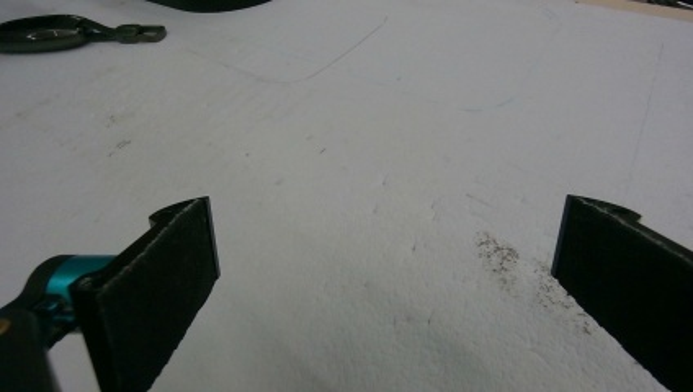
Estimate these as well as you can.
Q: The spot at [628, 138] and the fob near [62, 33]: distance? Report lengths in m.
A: 0.428 m
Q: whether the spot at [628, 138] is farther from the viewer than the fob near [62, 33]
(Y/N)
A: N
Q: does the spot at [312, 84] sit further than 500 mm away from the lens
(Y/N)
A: N
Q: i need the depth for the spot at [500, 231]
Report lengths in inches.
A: 6.6 in
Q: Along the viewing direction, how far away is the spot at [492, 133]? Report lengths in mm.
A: 212 mm
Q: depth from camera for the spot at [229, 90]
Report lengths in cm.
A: 25.3 cm
